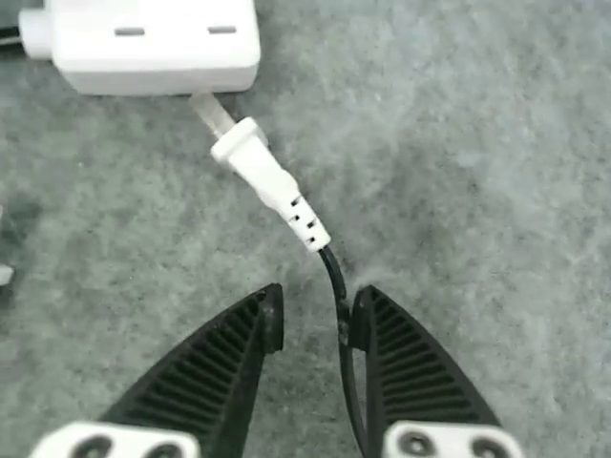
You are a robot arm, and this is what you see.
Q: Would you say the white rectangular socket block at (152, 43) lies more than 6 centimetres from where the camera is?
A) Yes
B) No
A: A) Yes
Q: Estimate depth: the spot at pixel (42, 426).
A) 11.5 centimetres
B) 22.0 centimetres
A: A) 11.5 centimetres
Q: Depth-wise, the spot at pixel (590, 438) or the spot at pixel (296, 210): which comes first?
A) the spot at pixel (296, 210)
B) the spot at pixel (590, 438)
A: A) the spot at pixel (296, 210)
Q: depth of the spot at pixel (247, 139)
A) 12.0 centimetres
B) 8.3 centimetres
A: A) 12.0 centimetres
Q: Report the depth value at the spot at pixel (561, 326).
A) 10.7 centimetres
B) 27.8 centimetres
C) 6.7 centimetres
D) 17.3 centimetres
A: D) 17.3 centimetres
